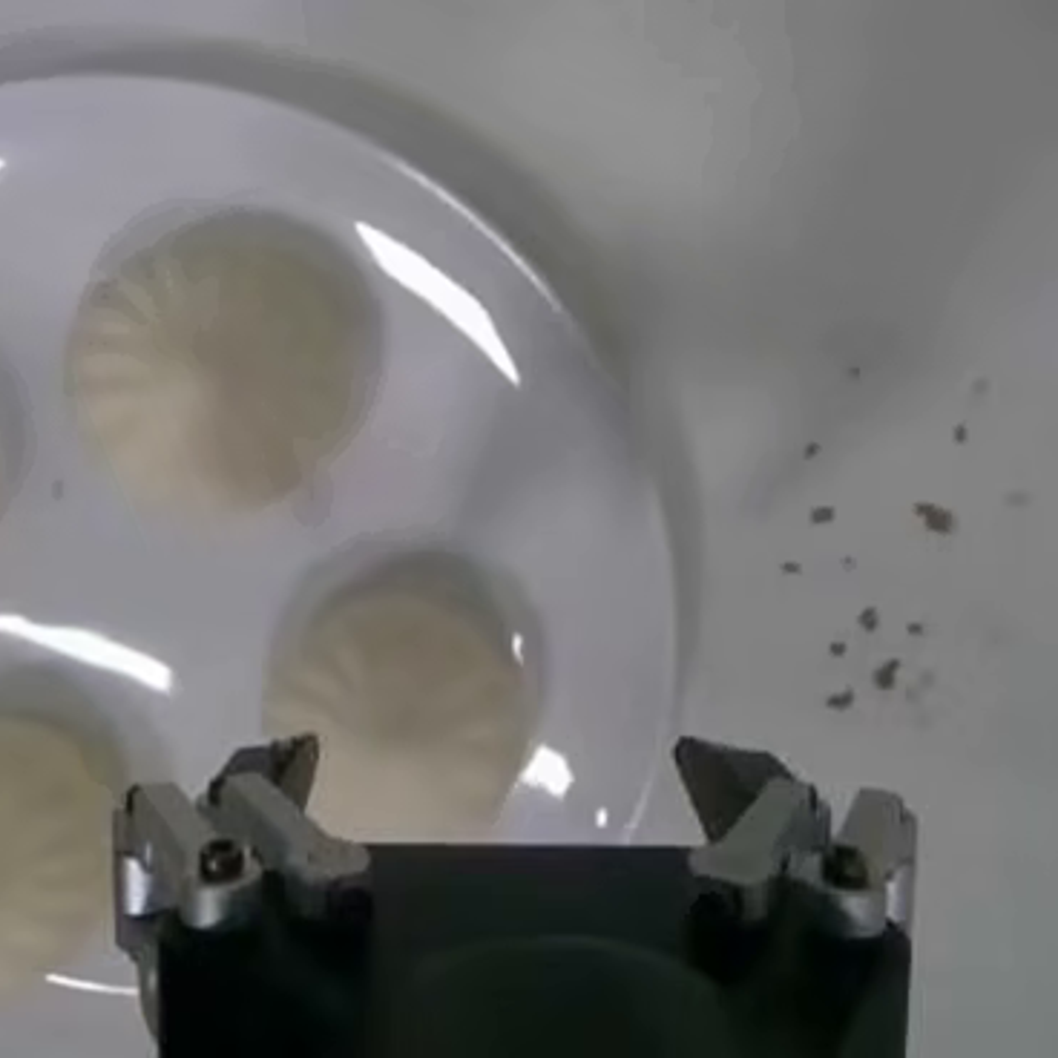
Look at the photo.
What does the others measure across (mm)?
91 mm
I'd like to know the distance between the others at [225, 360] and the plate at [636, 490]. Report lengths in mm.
128 mm
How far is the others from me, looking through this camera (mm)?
271 mm
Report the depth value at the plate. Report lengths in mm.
286 mm
